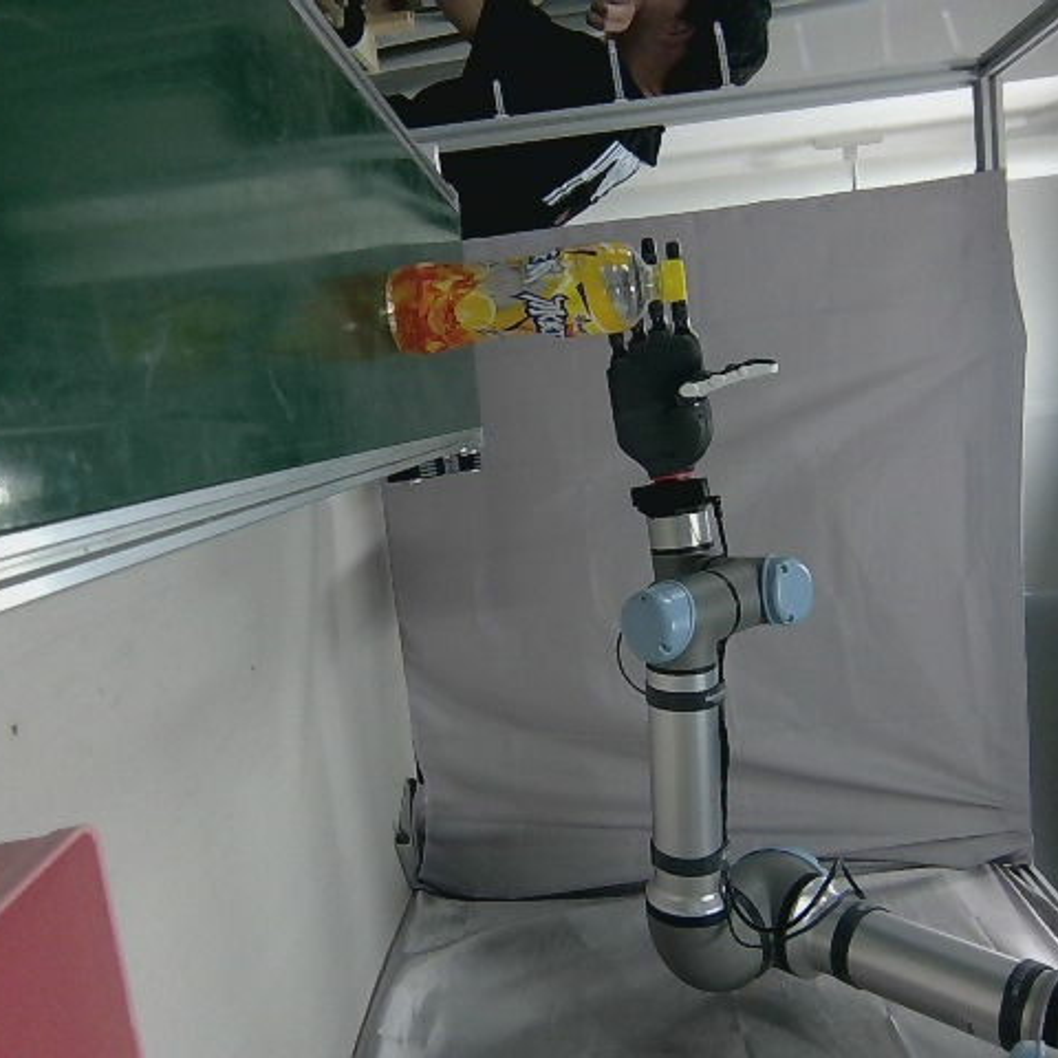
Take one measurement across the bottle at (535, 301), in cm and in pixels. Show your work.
True size ≈ 5.9 cm
Edges: (531, 257), (539, 333)
Apparent size = √((539 − 531)² + (333 − 257)²) = 76 px
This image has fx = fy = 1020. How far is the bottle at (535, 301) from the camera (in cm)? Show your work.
Distance = focal length × true size ÷ apparent size = 1020 × 5.9 ÷ 76 = 79.2 cm
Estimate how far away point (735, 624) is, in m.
1.047
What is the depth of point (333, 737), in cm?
116.9
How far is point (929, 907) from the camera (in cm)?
144.4
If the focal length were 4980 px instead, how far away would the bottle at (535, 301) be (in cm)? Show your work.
Distance = focal length × true size ÷ apparent size = 4980 × 5.9 ÷ 76 = 386.6 cm
